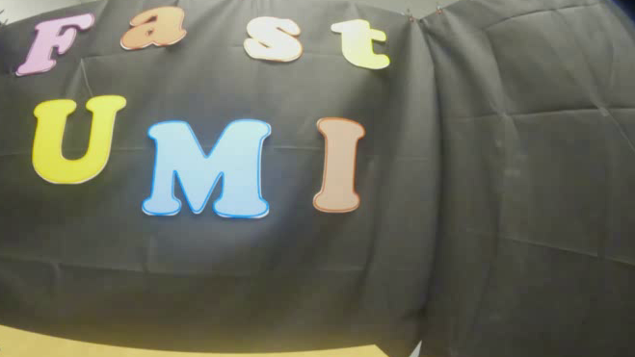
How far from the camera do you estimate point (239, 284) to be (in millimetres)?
708

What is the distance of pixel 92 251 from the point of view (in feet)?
1.992

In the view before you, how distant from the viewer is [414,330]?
81.3cm

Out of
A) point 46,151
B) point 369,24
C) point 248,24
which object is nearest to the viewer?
point 46,151

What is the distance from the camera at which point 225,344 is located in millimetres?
667

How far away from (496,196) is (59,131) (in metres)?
1.223

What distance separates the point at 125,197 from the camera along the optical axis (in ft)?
2.175

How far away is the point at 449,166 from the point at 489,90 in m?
0.312

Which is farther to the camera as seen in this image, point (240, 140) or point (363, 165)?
point (363, 165)

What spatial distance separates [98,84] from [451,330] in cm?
129.7

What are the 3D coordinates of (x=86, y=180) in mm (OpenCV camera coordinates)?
(-599, -24, 639)

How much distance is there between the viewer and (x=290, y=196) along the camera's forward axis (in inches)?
30.88

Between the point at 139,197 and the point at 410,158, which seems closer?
the point at 139,197

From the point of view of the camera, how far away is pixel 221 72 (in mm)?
792

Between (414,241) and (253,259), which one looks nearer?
(253,259)

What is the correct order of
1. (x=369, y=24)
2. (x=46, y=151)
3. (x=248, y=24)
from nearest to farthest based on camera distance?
(x=46, y=151) → (x=248, y=24) → (x=369, y=24)

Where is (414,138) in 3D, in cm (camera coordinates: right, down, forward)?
(30.3, -15.0, 91.0)

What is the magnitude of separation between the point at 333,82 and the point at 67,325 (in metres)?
1.120

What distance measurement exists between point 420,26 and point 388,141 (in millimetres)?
645

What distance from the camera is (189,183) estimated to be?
28.24 inches

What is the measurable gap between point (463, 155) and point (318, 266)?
1.864 feet

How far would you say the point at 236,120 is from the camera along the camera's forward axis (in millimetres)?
778

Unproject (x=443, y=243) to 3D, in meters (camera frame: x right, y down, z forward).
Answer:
(0.383, 0.198, 0.838)
